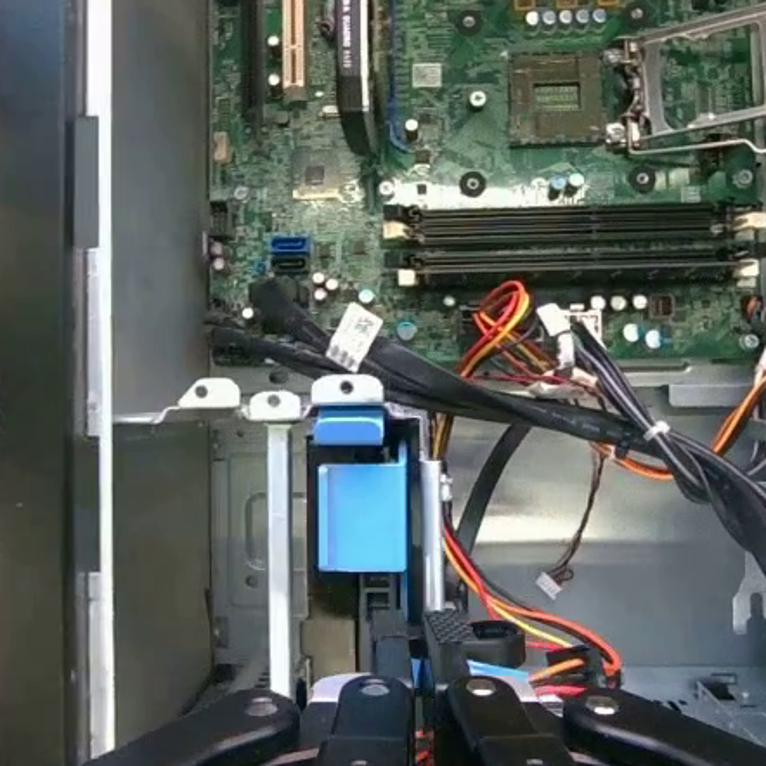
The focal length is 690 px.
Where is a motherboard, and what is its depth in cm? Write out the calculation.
Position in the image: (428, 137)
Edges: (212, 160), (756, 160)
Span in pixels = 756 − 212 = 544 px
True span ≈ 24.1 cm
Depth = focal length × true span ÷ span in pixels = 690 × 24.1 ÷ 544 = 30.6 cm
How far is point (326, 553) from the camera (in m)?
0.166
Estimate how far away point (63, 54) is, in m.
0.158
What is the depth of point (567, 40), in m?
0.307
